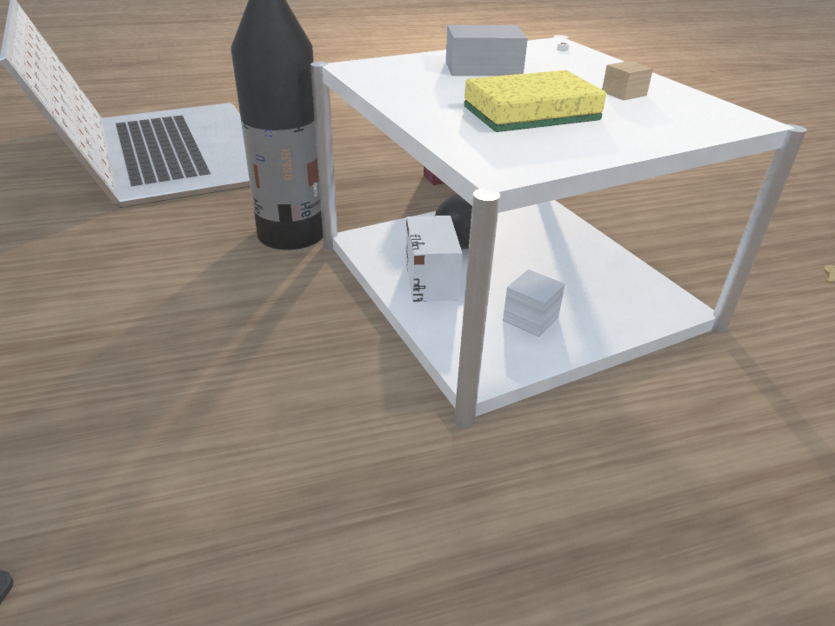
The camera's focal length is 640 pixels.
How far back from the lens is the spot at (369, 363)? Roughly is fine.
about 64 centimetres
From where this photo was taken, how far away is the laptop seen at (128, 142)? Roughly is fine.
about 104 centimetres
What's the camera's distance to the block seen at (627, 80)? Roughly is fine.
about 60 centimetres
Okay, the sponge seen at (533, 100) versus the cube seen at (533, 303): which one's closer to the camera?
the sponge
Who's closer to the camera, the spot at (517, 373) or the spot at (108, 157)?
the spot at (517, 373)
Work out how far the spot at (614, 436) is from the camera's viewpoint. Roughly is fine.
about 57 centimetres
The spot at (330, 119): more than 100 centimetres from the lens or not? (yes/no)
no
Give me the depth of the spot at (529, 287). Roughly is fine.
about 65 centimetres
